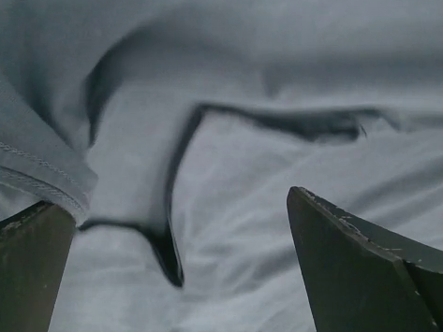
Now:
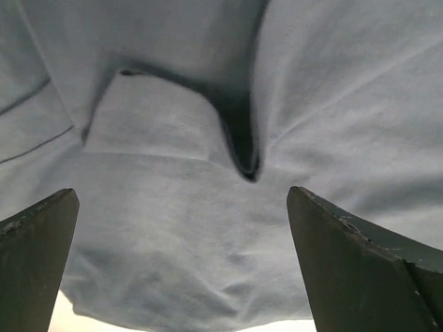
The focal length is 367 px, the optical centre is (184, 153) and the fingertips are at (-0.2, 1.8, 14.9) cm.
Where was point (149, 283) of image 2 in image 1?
out of view
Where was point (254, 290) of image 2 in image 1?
out of view
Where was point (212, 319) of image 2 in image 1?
out of view
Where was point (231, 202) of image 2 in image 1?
[166, 292]
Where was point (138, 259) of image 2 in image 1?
out of view
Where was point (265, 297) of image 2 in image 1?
out of view
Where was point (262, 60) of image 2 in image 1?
[175, 205]
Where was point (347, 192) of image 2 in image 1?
[245, 265]
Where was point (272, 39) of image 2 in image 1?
[180, 192]
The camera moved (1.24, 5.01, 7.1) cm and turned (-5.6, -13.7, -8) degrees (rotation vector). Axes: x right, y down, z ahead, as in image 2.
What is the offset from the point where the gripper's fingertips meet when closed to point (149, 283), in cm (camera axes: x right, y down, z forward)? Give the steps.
Same point in image 1: out of view, so can't triangulate
Depth by eye ≈ 24.4 cm
Right of the camera = (x - centre x) × depth / focal length = (149 - 184) × 24.4 / 367 = -2.3 cm
Down from the camera = (y - centre y) × depth / focal length = (283 - 153) × 24.4 / 367 = 8.6 cm
Offset = (right, down, depth) - fingertips = (-2.3, 8.6, 24.4) - (-0.2, 1.8, 14.9) = (-2.1, 6.8, 9.5) cm
Is that point where the fingertips would close? no
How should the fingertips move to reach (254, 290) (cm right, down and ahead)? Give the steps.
Same point in image 1: out of view, so can't triangulate
Depth by eye ≈ 25.2 cm
Right of the camera = (x - centre x) × depth / focal length = (254 - 184) × 25.2 / 367 = 4.8 cm
Down from the camera = (y - centre y) × depth / focal length = (290 - 153) × 25.2 / 367 = 9.4 cm
Offset = (right, down, depth) - fingertips = (4.8, 9.4, 25.2) - (-0.2, 1.8, 14.9) = (5.0, 7.6, 10.3) cm
Is that point where the fingertips would close? no
